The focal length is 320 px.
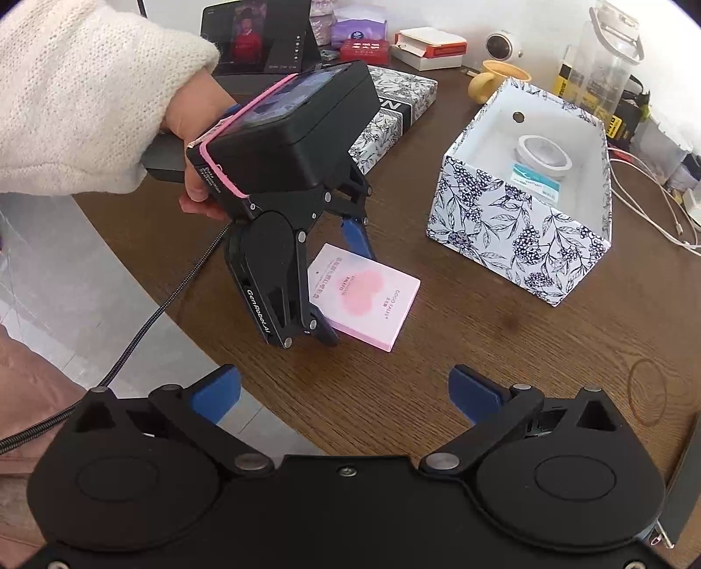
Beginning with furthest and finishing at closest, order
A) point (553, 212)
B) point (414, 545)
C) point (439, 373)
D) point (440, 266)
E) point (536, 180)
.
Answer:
point (536, 180) → point (440, 266) → point (439, 373) → point (553, 212) → point (414, 545)

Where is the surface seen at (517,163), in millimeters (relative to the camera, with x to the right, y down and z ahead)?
(260, -185, 416)

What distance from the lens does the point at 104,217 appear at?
0.423 m

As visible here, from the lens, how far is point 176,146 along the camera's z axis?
180mm

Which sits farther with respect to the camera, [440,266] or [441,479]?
[440,266]

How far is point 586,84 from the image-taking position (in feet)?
1.097

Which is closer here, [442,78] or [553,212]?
[553,212]

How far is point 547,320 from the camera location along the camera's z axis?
30.1 centimetres

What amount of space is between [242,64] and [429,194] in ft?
1.772

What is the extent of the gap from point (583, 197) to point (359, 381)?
0.375 meters

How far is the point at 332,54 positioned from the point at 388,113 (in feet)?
1.254

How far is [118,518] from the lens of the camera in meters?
0.032

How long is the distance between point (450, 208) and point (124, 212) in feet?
1.553

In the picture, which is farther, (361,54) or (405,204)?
(361,54)

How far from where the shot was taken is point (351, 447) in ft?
0.786

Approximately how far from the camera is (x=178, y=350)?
1048 millimetres

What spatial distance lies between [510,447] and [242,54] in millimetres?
800

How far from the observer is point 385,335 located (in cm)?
27.3

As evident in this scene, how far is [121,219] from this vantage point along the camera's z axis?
0.413 meters

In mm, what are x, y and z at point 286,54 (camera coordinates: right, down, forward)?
(-122, -481, 543)

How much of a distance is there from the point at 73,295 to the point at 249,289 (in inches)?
65.22

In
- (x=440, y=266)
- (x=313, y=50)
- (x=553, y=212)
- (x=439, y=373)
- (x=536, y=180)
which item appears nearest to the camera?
(x=553, y=212)

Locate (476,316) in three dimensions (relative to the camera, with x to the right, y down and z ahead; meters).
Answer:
(0.131, 0.030, 0.308)
